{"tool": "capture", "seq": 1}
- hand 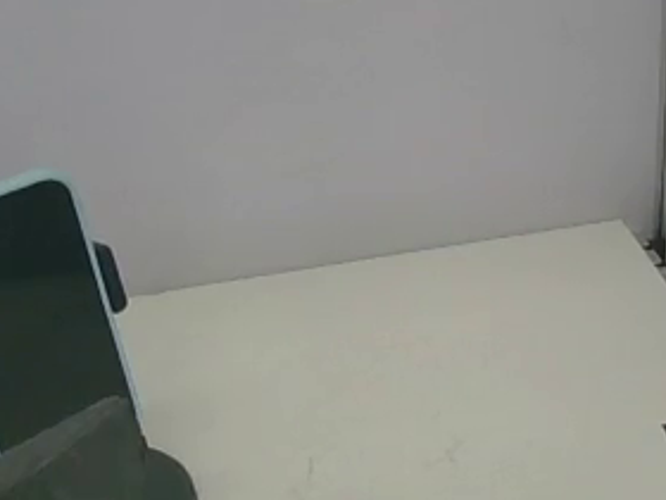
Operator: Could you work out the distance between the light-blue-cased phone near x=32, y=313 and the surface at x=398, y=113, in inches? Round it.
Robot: Roughly 15 inches
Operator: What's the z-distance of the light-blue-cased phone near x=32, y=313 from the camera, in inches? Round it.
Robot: Roughly 17 inches
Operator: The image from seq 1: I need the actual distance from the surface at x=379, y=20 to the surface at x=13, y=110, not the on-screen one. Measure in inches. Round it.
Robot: Roughly 11 inches
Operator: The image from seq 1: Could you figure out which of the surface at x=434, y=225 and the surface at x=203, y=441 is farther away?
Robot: The surface at x=434, y=225
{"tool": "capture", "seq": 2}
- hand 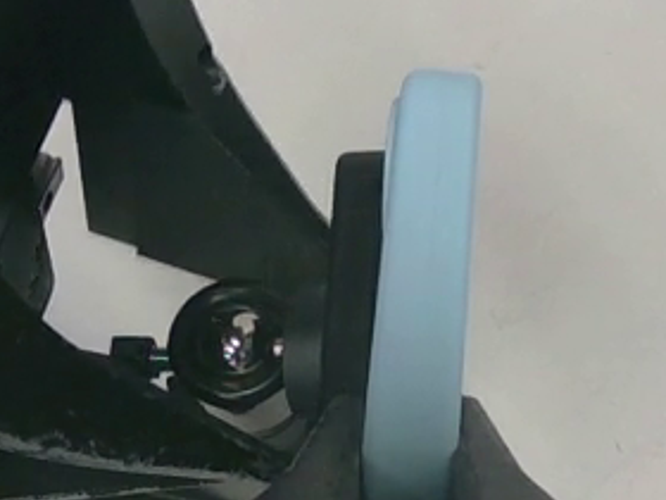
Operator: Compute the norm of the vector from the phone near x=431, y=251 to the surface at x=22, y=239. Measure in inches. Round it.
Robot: Roughly 4 inches
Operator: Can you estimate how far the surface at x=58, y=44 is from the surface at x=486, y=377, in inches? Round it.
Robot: Roughly 9 inches
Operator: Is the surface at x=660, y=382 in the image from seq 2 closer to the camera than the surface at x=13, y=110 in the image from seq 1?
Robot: Yes
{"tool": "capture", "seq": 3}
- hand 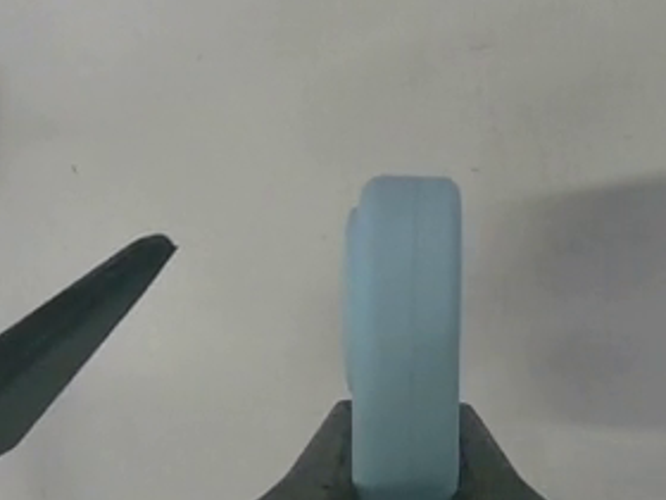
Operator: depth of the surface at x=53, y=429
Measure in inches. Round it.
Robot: Roughly 23 inches
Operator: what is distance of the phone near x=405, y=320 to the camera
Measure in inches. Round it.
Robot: Roughly 4 inches
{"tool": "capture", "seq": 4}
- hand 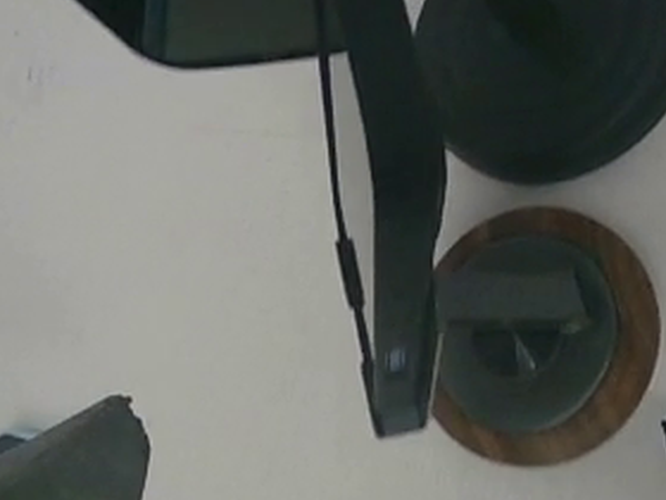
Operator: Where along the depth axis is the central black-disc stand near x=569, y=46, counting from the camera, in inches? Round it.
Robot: Roughly 13 inches
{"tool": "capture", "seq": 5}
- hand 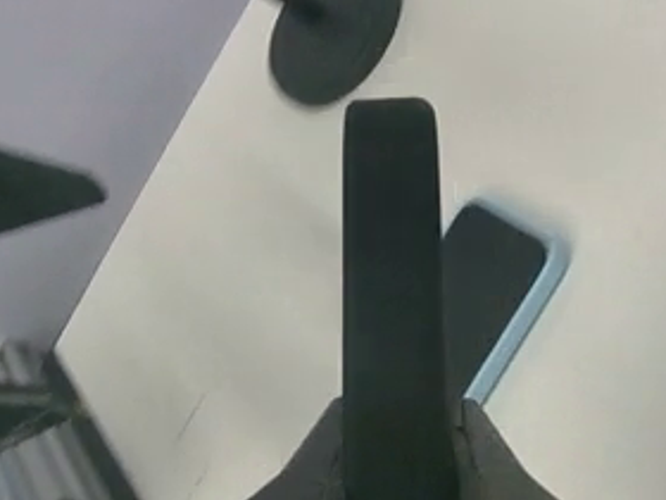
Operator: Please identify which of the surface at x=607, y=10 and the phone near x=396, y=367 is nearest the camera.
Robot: The phone near x=396, y=367
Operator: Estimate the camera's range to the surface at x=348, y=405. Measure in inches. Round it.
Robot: Roughly 4 inches
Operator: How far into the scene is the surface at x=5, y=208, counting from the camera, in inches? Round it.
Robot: Roughly 14 inches
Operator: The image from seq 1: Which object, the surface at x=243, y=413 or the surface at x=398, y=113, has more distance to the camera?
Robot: The surface at x=398, y=113
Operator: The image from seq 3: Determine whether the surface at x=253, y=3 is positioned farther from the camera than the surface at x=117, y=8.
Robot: No
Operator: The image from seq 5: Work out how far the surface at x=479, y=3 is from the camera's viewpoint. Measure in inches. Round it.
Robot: Roughly 21 inches
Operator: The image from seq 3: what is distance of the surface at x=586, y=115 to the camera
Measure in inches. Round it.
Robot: Roughly 12 inches
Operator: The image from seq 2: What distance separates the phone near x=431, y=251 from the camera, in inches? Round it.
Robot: Roughly 5 inches
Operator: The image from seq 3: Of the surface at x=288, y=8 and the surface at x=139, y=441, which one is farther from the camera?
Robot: The surface at x=139, y=441
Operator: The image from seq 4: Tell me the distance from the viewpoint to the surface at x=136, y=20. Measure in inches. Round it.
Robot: Roughly 10 inches
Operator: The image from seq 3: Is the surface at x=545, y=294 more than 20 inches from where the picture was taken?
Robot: No
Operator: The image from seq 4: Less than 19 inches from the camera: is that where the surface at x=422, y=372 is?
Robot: Yes
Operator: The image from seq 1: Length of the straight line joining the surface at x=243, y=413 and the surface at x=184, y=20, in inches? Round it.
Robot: Roughly 11 inches
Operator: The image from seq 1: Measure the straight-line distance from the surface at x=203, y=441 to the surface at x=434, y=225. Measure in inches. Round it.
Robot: Roughly 11 inches
